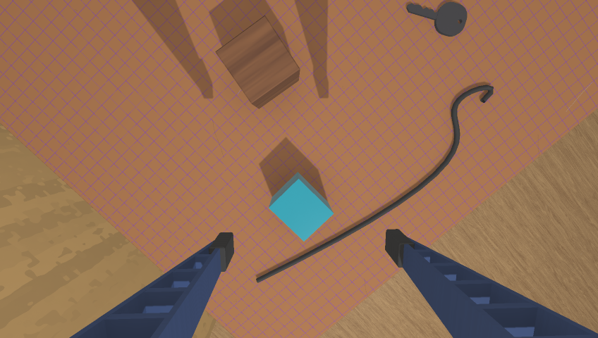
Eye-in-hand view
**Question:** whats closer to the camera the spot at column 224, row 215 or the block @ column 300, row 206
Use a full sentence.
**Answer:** Between the block @ column 300, row 206 and the spot at column 224, row 215, the nearer to the camera turns out to be the block @ column 300, row 206.

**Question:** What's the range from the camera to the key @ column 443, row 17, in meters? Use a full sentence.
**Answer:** From the lens, the key @ column 443, row 17 is about 0.226 m away.

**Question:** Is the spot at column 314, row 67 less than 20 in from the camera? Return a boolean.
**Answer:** true

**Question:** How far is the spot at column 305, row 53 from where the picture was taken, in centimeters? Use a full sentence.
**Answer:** The spot at column 305, row 53 lies at roughly 23.0 cm from the camera.

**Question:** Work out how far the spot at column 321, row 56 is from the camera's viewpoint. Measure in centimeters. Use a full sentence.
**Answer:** The spot at column 321, row 56 lies at roughly 23.1 cm from the camera.

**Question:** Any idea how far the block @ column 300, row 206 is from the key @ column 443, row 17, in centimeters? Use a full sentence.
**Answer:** The straight-line distance between the block @ column 300, row 206 and the key @ column 443, row 17 is 21.4 cm.

